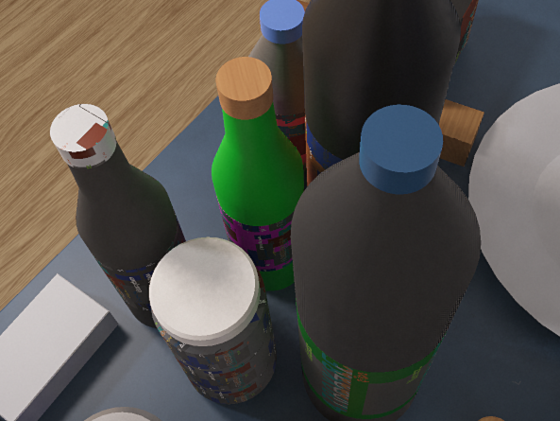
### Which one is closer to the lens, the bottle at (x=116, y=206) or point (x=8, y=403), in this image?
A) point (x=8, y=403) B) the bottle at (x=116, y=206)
B

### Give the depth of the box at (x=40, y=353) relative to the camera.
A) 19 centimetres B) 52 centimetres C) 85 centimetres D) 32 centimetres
B

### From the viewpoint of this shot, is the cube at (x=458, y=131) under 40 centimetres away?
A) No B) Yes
A

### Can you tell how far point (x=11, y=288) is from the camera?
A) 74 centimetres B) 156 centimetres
B

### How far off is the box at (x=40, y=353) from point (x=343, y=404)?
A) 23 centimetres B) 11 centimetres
A

